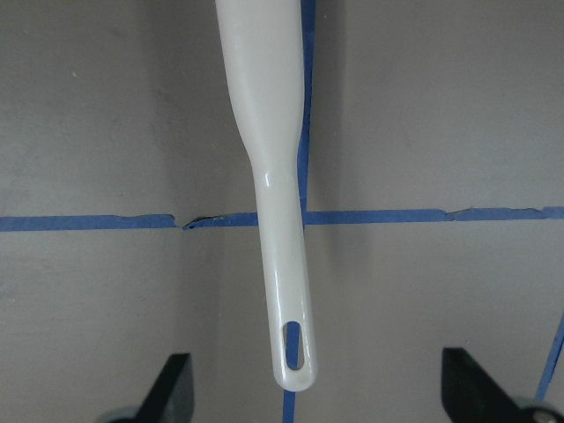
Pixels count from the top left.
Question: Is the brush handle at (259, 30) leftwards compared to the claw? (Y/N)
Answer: Y.

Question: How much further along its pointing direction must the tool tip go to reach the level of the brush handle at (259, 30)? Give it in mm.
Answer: Approx. 44 millimetres.

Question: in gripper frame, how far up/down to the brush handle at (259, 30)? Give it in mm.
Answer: Up 139 millimetres.

